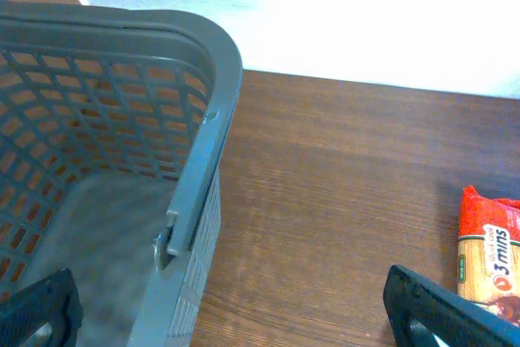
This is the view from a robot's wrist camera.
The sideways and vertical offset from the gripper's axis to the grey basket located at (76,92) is 16.7 cm left and 0.5 cm up.
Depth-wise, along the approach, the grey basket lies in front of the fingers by 26.6 cm.
